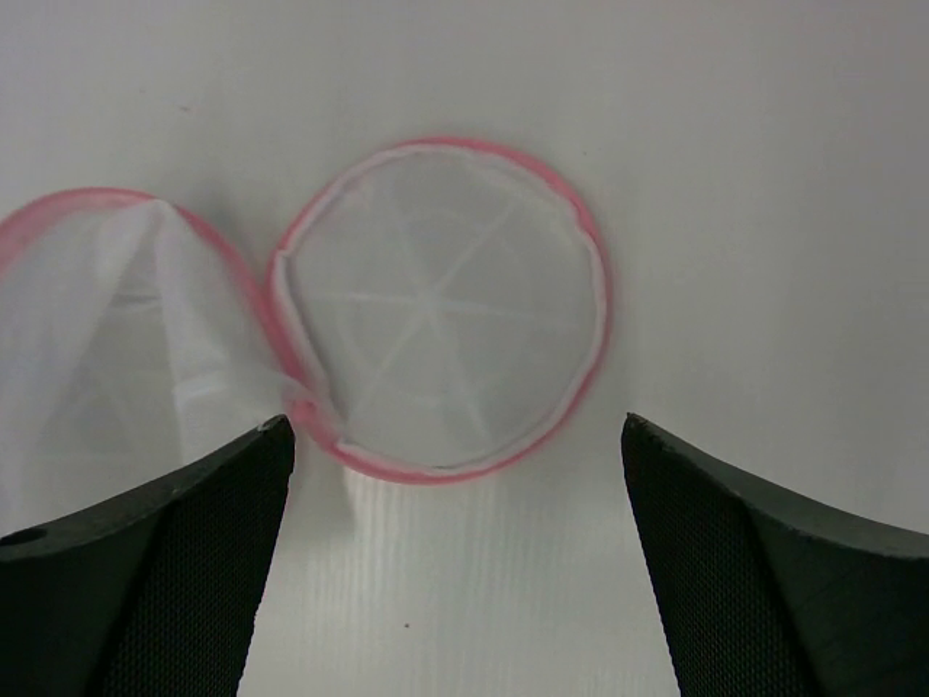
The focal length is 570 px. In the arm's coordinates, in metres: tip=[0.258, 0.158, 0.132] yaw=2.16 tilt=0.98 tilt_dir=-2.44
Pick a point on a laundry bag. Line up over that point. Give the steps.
Laundry bag: pixel (436, 334)
Where the gripper would land: (499, 421)
Error right in the image: about -0.029 m
Error up in the image: about 0.041 m
Image right, in the arm's axes = (cos(yaw), sin(yaw)) = (cos(2.16), sin(2.16)) = (-0.556, 0.831)
Image up, in the arm's axes = (-sin(yaw), cos(yaw)) = (-0.831, -0.556)
Move = error right * image right + error up * image up = -0.029 * (-0.556, 0.831) + 0.041 * (-0.831, -0.556) = (-0.018, -0.047) m
Target = tip + move = (0.258, 0.158) + (-0.018, -0.047) = (0.240, 0.111) m
Length of the move = sqrt((-0.018)^2 + (-0.047)^2) = 0.050 m
Lined up before the move (within 0.02 m)? 0.050 >= 0.02, so no
